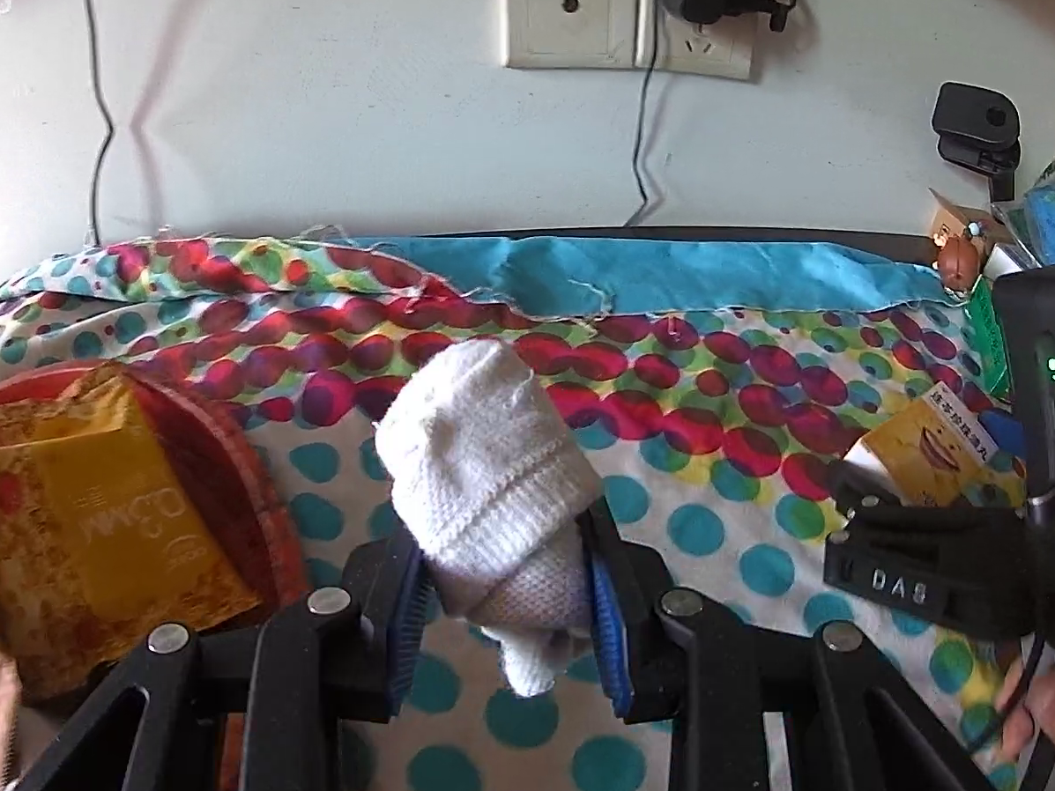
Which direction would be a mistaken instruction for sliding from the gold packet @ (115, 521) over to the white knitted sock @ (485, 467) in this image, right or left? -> left
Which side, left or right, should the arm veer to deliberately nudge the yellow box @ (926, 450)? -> right
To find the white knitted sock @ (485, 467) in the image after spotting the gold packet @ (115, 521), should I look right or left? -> right
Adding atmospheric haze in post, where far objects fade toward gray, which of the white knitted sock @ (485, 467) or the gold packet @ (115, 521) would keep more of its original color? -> the white knitted sock
